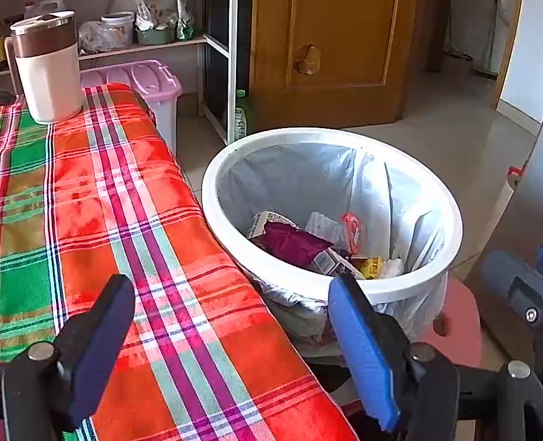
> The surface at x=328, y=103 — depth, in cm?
I'd estimate 142.7 cm.
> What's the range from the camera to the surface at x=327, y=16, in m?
Close to 1.180 m.
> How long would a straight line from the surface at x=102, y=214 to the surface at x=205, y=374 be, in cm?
My estimate is 15.9 cm.
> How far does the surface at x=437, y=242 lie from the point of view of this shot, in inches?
About 12.4 in from the camera.
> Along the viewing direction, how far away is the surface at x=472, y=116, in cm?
The camera is 194.0 cm from the surface at x=472, y=116.
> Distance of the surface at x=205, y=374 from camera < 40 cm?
Yes
